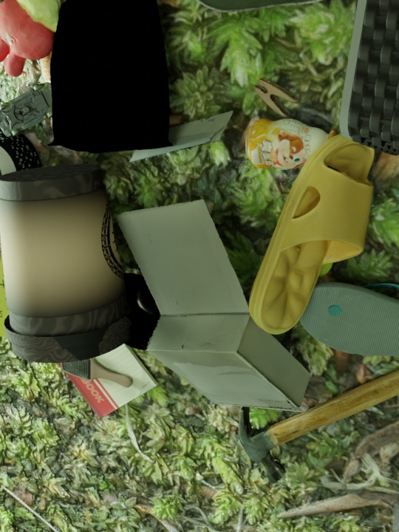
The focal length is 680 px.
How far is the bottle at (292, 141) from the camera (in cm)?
83.5
